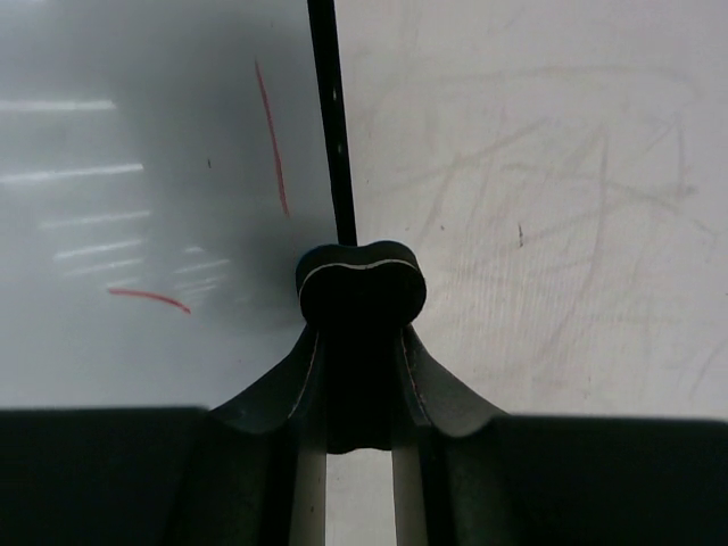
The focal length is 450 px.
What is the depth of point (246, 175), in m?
0.212
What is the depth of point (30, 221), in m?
0.200
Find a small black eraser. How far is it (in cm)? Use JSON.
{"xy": [362, 286], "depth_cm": 13.6}
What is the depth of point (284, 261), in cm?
22.1
